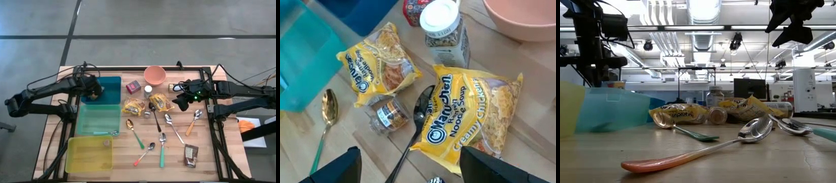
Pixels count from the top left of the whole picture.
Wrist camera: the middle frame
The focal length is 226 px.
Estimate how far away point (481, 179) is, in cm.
8.6
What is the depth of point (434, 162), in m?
0.317
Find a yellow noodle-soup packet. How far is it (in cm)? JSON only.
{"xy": [472, 116], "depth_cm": 25.6}
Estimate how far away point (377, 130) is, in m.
0.337
